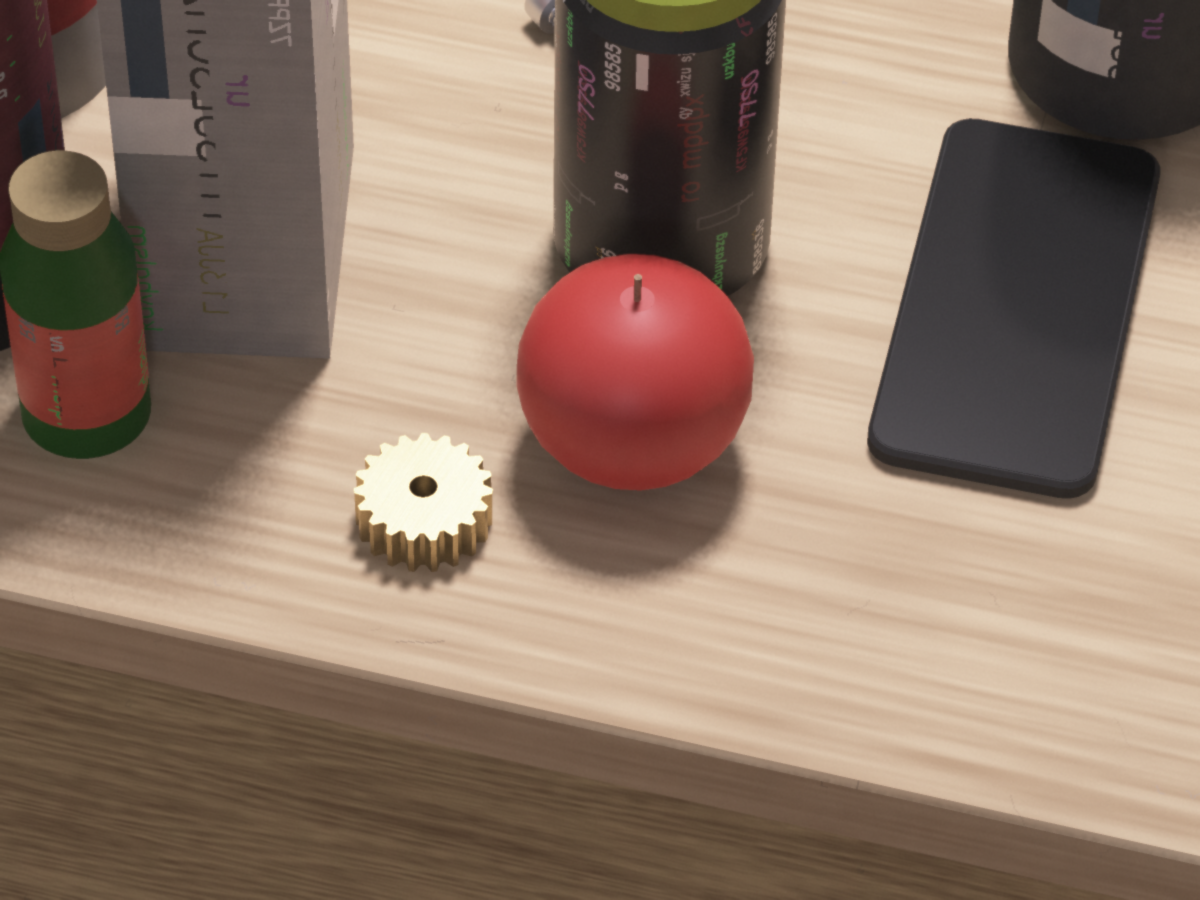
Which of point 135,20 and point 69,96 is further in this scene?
point 69,96

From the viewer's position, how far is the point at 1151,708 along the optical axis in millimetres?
1297

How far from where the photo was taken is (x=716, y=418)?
1.31 m

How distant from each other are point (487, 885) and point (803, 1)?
0.71 m

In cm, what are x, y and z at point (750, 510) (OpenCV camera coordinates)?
(4.8, 1.9, 134.4)

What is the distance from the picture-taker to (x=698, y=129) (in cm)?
132.5

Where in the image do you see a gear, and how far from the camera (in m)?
(423, 502), 1.324 m

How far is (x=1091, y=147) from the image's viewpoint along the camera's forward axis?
4.714ft

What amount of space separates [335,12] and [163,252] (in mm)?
94

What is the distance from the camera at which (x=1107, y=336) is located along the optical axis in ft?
4.54

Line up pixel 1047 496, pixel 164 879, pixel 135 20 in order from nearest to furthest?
1. pixel 135 20
2. pixel 1047 496
3. pixel 164 879

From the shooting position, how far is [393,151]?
1.44 metres

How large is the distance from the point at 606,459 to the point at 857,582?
0.293 feet

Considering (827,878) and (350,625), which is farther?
(827,878)

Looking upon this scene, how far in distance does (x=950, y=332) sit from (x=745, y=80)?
0.12 m

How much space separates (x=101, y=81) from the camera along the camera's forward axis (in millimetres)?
1456

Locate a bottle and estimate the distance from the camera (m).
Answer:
[73,310], 1.299 m

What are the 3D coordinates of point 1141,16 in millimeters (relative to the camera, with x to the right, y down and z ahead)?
(180, -144, 1398)

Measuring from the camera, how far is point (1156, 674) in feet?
4.28
